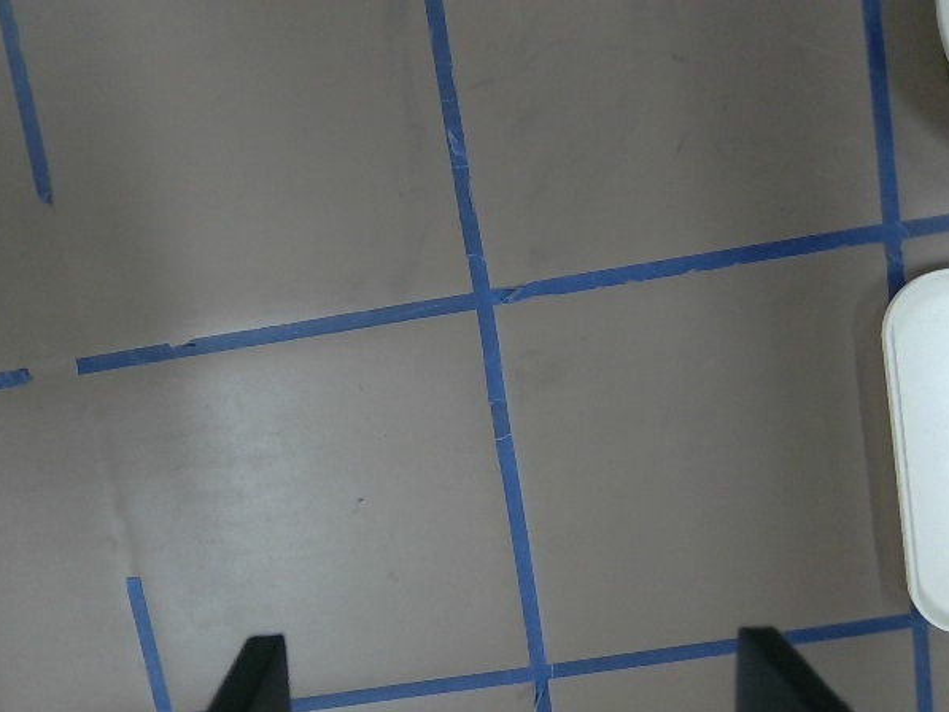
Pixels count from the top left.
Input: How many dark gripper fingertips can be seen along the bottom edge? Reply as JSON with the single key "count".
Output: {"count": 2}
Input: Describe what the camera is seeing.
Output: The camera looks down on a plain grey-brown surface marked with a grid of blue tape, some of it broken or missing on the left. White objects are partly in view at the right edge, and the middle of the surface is empty apart from the tape and a few small specks.
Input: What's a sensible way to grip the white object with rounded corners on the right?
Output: Move right to see it fully, then grip its rim gently.
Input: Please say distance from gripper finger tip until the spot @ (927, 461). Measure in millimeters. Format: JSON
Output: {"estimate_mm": 388}
